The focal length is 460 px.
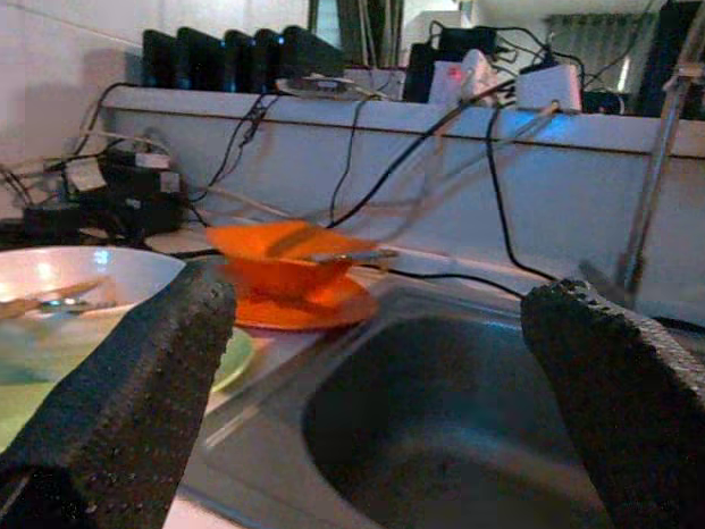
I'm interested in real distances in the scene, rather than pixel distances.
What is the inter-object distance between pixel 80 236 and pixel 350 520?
510 millimetres

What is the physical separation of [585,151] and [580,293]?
0.510m

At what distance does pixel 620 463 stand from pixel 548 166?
52.8 cm

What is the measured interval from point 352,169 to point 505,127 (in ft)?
0.700

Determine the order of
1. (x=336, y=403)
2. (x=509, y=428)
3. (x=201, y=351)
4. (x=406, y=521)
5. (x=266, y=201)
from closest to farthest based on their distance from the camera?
(x=201, y=351) → (x=336, y=403) → (x=406, y=521) → (x=509, y=428) → (x=266, y=201)

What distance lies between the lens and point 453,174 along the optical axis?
58.9cm

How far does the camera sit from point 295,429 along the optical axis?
291 mm

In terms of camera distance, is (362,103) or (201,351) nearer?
(201,351)

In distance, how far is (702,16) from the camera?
1.258 feet

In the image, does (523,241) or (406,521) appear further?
(523,241)

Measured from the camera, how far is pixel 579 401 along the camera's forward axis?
0.269 ft

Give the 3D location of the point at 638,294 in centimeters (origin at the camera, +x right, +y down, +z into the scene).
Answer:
(33.8, 3.5, 53.6)

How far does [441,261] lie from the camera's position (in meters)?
0.623

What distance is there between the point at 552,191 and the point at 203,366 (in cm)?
54.5

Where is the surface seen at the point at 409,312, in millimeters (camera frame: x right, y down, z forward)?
(64, 55, 523)

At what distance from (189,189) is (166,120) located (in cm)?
12.8

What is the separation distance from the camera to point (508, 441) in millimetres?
525

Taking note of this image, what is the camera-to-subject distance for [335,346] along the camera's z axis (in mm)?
414

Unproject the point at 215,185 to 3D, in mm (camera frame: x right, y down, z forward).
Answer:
(-233, -134, 764)

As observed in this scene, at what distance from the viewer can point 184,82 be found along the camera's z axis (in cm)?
78.7

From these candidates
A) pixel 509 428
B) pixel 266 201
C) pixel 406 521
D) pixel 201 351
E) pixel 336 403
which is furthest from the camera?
pixel 266 201

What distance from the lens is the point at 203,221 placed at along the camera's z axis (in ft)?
2.477

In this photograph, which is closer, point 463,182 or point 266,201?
point 463,182
